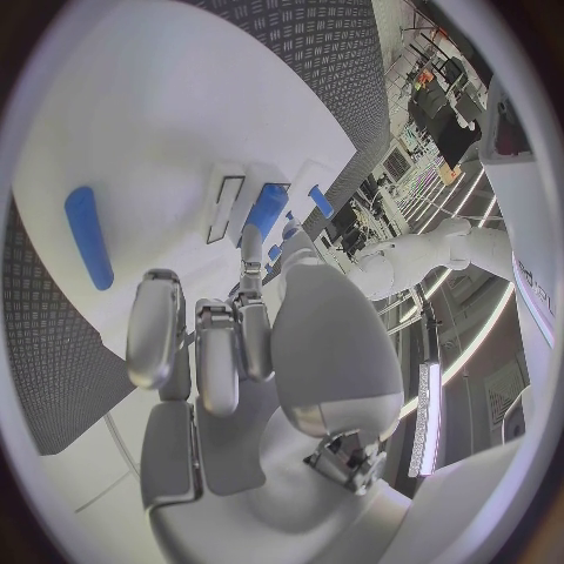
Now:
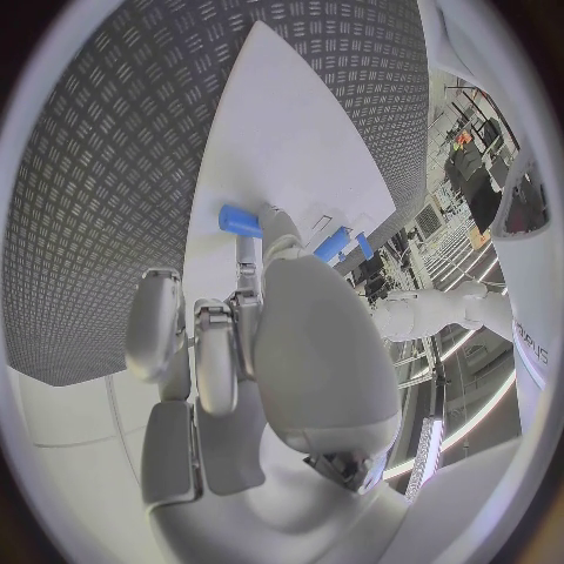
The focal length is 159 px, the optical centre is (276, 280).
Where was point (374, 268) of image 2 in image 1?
[347, 222]
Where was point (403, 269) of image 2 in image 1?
[377, 217]
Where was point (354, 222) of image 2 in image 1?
[297, 175]
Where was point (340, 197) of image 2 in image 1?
[254, 145]
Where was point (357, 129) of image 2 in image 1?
[237, 27]
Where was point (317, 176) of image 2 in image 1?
[188, 125]
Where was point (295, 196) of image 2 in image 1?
[165, 170]
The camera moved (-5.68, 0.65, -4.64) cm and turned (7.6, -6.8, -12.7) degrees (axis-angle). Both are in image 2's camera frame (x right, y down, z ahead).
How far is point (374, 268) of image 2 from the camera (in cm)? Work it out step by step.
In image 1: (347, 222)
Lens distortion: too large to triangulate
Estimated depth: about 169.9 cm
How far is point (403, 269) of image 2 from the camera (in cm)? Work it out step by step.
In image 1: (377, 217)
Lens distortion: too large to triangulate
Estimated depth: about 66.6 cm
